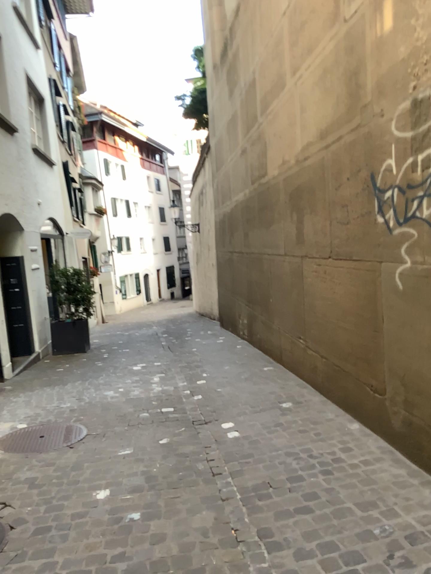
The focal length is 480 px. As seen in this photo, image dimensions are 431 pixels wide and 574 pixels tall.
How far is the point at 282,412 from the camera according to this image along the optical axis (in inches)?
157

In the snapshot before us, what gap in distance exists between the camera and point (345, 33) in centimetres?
332

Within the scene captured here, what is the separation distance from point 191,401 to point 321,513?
2.33m

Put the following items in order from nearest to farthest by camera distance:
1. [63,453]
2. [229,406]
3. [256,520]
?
[256,520]
[63,453]
[229,406]

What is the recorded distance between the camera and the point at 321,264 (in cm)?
424

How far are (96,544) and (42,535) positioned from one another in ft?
1.03

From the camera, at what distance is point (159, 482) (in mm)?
2887

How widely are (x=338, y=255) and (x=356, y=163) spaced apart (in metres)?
0.76

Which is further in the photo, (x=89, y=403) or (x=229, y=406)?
(x=89, y=403)

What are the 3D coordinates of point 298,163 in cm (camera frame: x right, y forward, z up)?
(82, 466, 114)

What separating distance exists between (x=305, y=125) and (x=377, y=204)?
68.2 inches

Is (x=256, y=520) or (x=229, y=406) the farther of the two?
(x=229, y=406)

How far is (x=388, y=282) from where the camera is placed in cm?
302

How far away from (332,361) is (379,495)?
5.60ft

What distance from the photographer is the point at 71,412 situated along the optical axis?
453cm

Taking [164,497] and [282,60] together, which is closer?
[164,497]

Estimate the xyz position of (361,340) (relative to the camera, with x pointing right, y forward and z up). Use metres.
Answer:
(1.07, 3.47, -0.44)

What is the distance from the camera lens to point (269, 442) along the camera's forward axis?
3.38 meters

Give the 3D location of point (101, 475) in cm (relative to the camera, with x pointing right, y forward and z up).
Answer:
(-72, 305, -124)

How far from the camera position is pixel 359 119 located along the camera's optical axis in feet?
10.6

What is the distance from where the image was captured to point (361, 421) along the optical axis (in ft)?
11.6

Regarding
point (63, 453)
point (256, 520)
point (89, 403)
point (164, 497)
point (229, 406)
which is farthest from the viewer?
point (89, 403)

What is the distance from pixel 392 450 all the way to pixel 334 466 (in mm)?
417
